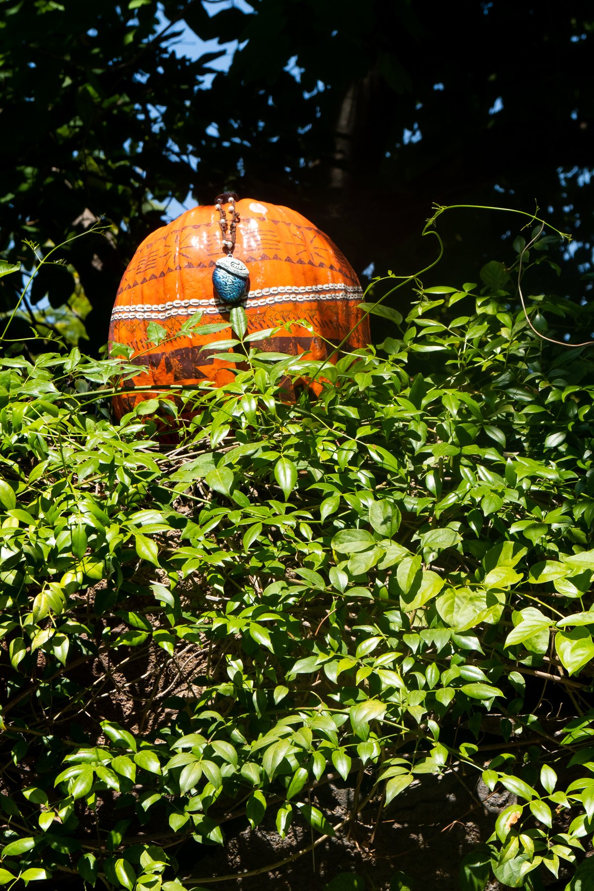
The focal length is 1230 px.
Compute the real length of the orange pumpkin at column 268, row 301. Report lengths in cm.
About 35.2 cm.
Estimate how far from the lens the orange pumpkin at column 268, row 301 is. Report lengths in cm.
Its depth is about 173.4 cm.
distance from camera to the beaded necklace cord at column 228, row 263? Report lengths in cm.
171.5 cm from the camera.
